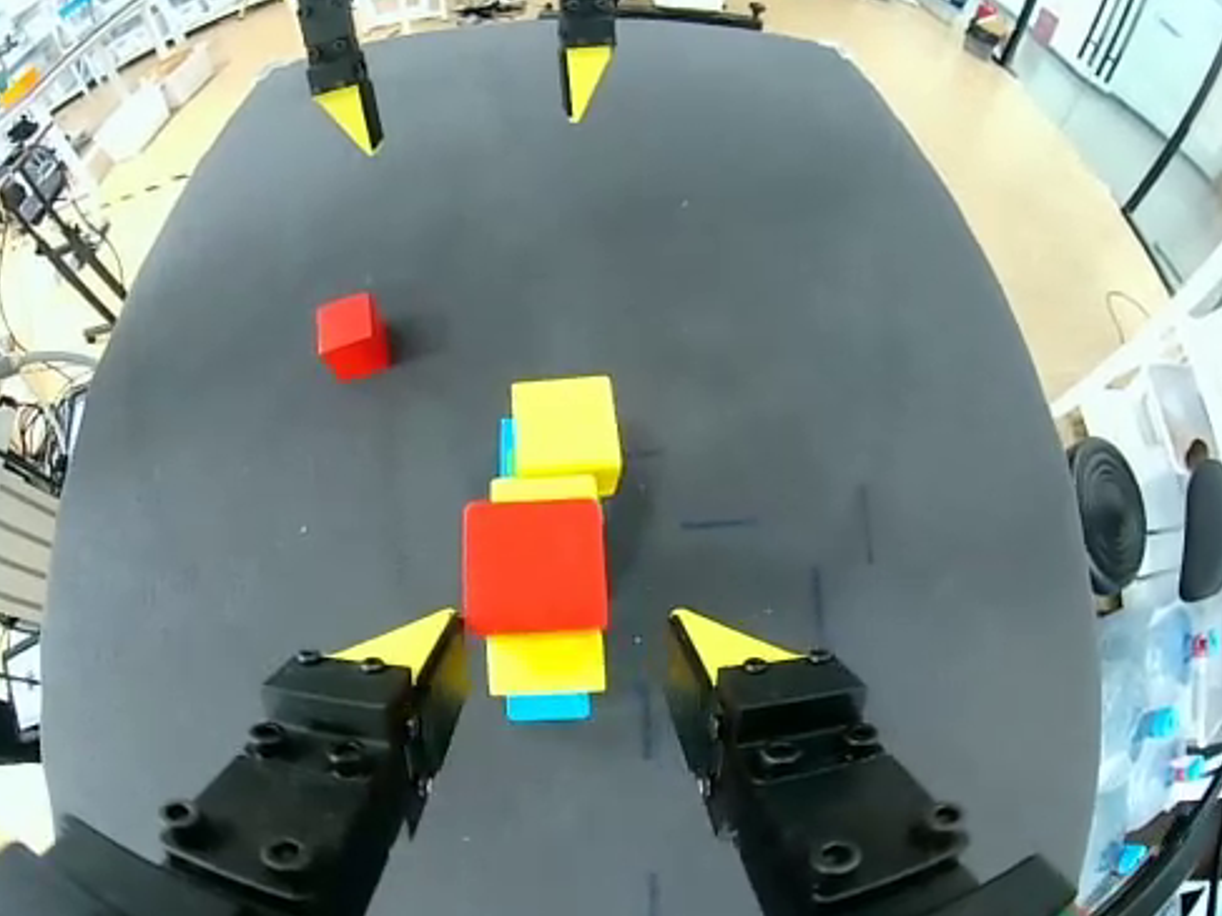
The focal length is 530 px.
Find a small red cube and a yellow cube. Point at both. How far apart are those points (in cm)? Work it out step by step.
Small red cube: pixel (530, 555), depth ≈ 10.7 cm
Yellow cube: pixel (563, 417), depth ≈ 15.4 cm
Offset across the image ≈ 3.0 cm
Depth offset = 15.4 - 10.7 = 4.7 cm
Straight-line distance = √(offset across the image² + depth offset²) = √(3.0² + 4.7²) = 5.6 cm
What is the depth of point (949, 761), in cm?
17.5
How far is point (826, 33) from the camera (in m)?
2.012
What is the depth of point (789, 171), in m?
0.332
